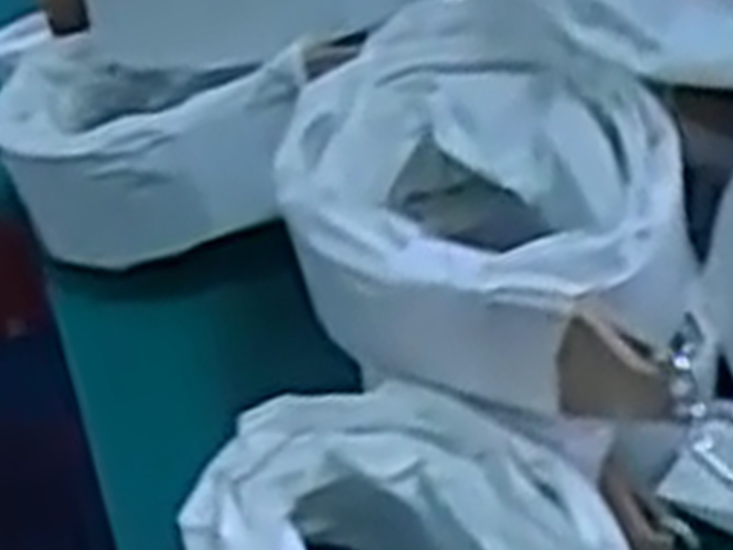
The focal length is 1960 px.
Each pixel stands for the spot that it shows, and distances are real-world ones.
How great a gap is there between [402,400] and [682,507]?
0.076 m

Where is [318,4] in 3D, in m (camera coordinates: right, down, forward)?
(-0.014, -0.079, 0.580)

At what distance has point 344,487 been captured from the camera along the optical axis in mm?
487

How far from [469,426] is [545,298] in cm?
5.1

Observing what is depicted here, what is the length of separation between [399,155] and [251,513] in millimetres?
103

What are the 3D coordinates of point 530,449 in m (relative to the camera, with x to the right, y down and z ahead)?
(0.040, 0.042, 0.474)

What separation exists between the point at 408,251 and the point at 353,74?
6.8 cm

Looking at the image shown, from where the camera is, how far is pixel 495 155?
0.498 m

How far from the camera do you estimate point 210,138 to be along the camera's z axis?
1.792ft

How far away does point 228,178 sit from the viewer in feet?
1.813

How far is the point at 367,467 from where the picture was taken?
0.484 meters

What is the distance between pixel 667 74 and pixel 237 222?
0.464 ft

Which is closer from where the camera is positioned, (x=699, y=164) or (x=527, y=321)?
(x=527, y=321)

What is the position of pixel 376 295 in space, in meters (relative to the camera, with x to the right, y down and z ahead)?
(0.002, 0.005, 0.474)

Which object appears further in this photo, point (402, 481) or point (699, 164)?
point (699, 164)

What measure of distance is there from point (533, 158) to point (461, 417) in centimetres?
7.0

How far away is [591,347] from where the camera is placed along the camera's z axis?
450 mm

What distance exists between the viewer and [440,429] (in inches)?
19.03

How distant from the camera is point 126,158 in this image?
1.807 ft

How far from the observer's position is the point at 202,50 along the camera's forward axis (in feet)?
1.930
